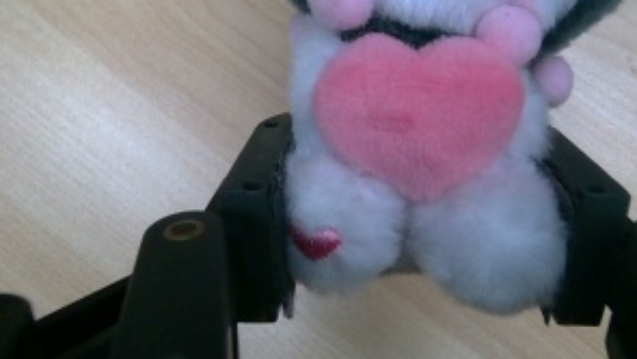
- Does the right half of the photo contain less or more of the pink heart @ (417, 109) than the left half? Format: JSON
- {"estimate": "more"}
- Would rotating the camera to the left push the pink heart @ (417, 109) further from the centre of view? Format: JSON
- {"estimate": "yes"}
